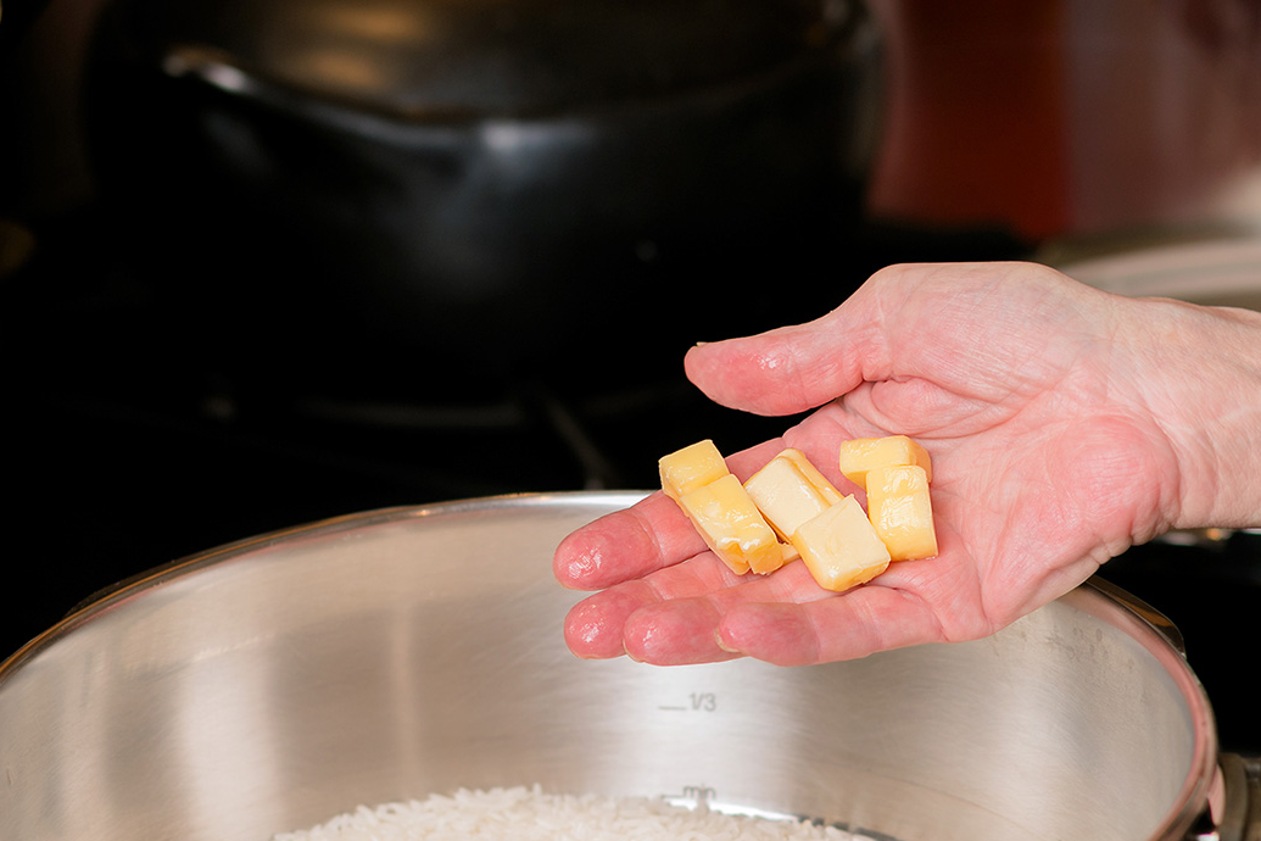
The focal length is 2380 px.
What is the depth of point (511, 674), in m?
0.63
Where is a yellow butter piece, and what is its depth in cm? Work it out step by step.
Location: (734, 525)
Endpoints: (697, 488), (773, 571)
Size in pixels = √((773 - 697)² + (571 - 488)²) = 113 px
Real size ≈ 2.8 cm
Distance = focal length × real size / size in pixels = 2380 × 2.8 / 113 = 59.0 cm
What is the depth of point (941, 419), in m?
0.63
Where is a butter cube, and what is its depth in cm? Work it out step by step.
Location: (842, 547)
Endpoints: (804, 522), (880, 574)
Size in pixels = √((880 - 804)² + (574 - 522)²) = 92 px
Real size ≈ 2.3 cm
Distance = focal length × real size / size in pixels = 2380 × 2.3 / 92 = 59.5 cm
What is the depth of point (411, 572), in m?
0.61
